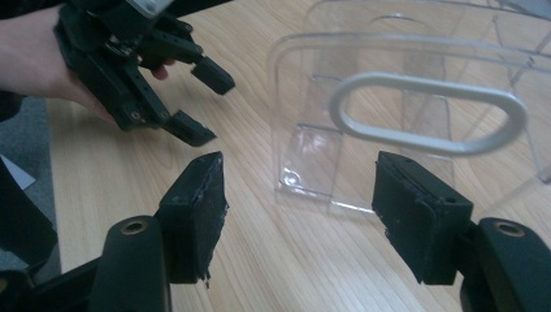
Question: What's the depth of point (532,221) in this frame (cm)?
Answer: 21.4 cm

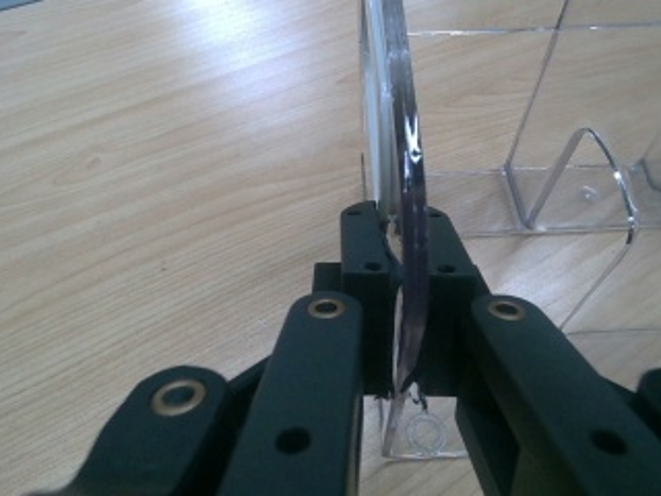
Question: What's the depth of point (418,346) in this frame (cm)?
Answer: 8.0 cm

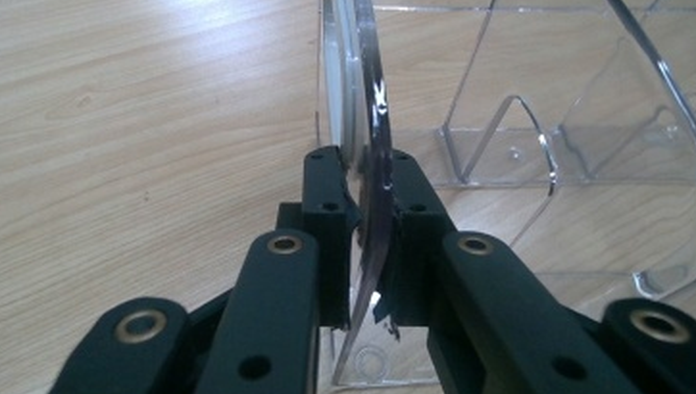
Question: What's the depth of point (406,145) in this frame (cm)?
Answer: 25.9 cm

